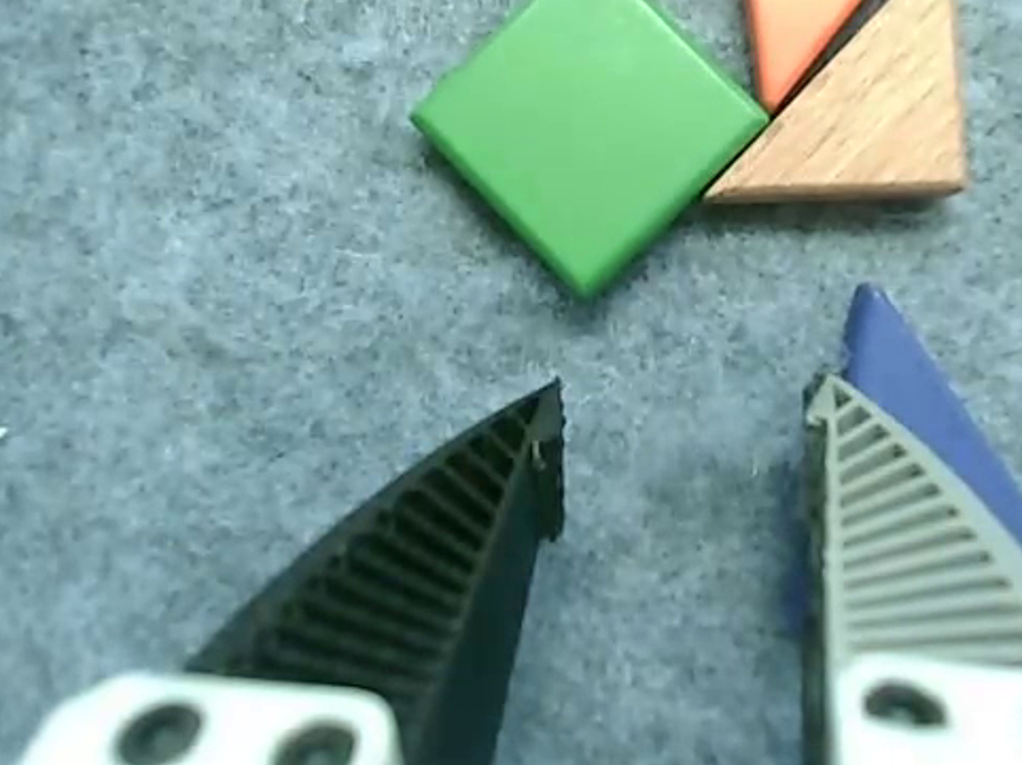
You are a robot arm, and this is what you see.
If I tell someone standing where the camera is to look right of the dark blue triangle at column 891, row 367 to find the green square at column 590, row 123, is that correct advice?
no

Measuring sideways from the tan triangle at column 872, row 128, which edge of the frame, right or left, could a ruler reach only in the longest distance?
left

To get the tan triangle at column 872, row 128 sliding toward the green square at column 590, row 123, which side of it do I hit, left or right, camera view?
right

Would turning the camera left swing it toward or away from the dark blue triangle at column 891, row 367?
away from

